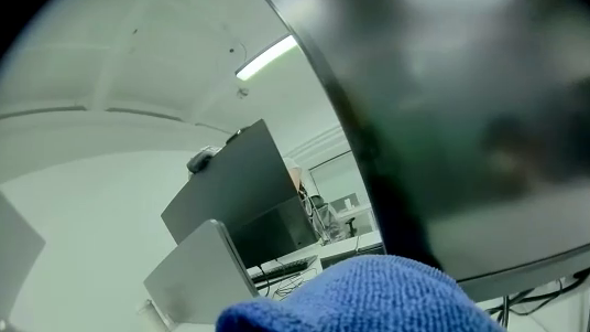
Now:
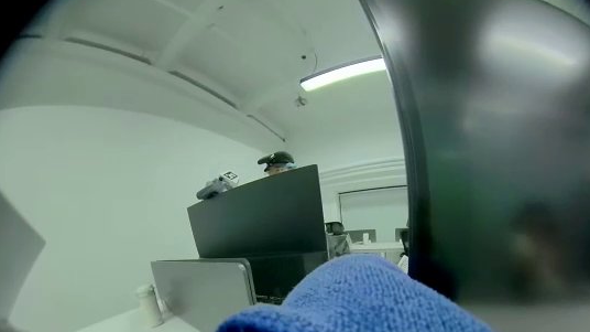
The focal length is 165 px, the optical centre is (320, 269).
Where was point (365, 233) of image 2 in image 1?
[346, 199]
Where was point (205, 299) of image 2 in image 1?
[196, 282]
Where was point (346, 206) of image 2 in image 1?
[319, 180]
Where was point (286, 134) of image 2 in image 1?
[238, 129]
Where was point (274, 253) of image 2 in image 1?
[251, 219]
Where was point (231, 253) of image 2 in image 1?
hidden
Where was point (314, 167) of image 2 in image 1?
[261, 121]
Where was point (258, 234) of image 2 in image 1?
[230, 207]
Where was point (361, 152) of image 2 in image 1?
[317, 122]
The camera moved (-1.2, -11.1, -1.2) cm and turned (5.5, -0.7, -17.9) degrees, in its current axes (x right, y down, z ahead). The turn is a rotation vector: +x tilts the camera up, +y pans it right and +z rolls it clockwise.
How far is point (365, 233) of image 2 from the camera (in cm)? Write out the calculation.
In image 1: (346, 199)
Lens distortion: small
With the camera's turn undone = (346, 199) rotated by (-5.5, 0.7, 17.9) degrees = (364, 228)
Parallax in y = 228 - 233 = -5 px, too small to triangulate
Depth by eye ~ 286.5 cm
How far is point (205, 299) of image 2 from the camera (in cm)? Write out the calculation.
In image 1: (196, 282)
Lens distortion: too large to triangulate
Depth by eye ~ 39.3 cm
